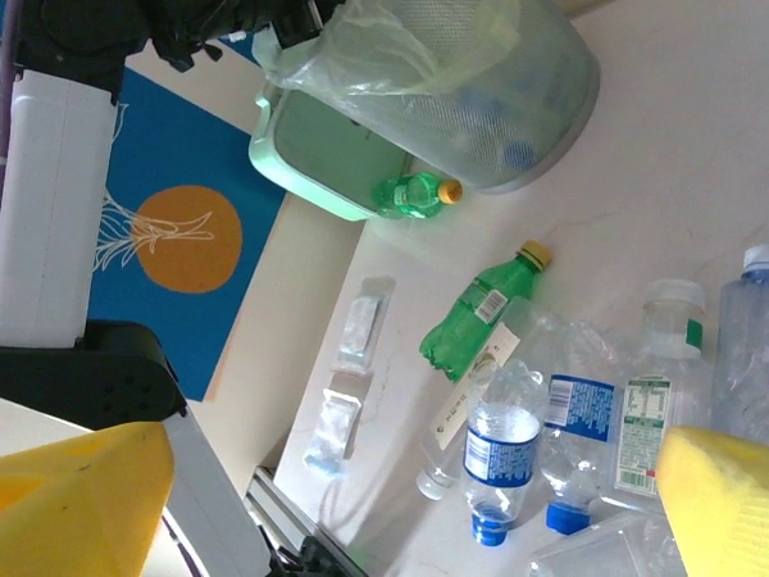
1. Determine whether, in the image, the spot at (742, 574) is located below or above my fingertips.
below
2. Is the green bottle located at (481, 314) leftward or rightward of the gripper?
right
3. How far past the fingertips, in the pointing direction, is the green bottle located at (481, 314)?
13.5 inches
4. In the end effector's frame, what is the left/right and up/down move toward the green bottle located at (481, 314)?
right 2.6 inches / down 7.2 inches
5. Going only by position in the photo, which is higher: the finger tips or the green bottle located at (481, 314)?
the green bottle located at (481, 314)
